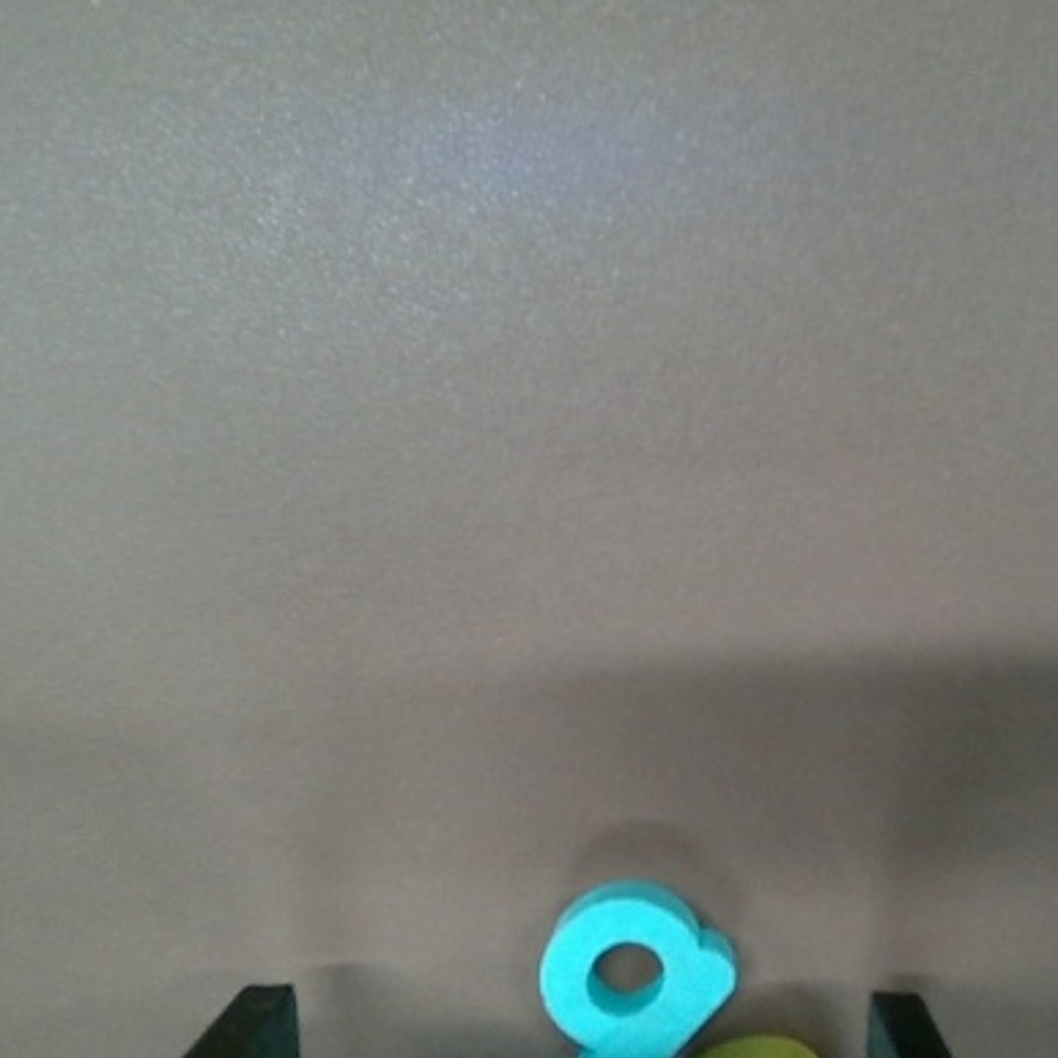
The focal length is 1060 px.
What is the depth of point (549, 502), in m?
0.150
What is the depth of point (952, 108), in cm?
13.9
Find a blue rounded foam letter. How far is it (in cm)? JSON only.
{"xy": [634, 1031], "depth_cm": 15.2}
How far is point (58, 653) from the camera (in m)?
0.158
